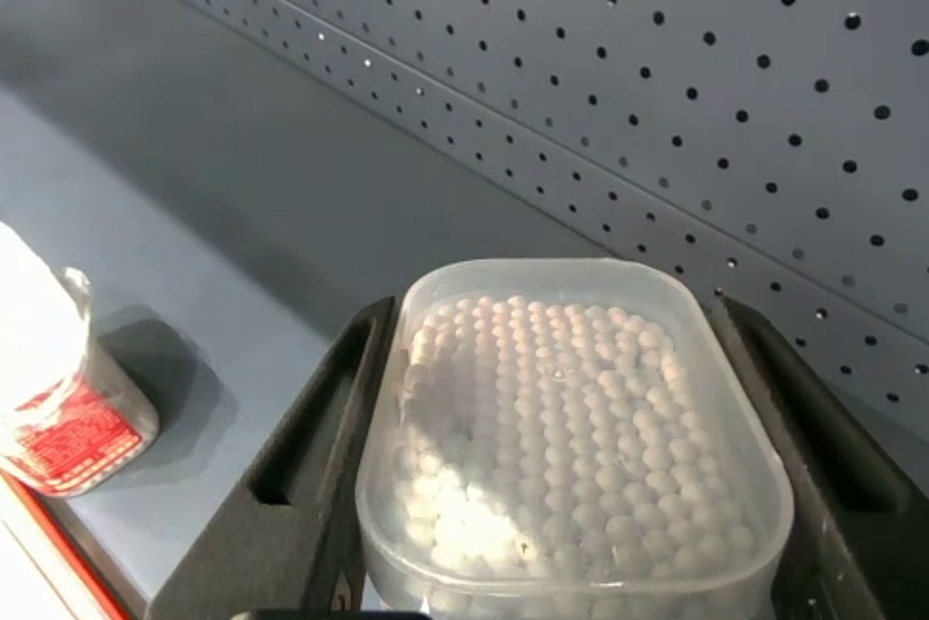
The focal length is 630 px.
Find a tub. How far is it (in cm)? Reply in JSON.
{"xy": [561, 475], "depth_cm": 10.3}
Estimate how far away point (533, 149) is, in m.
0.38
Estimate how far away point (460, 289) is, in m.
0.14
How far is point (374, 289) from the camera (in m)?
0.37
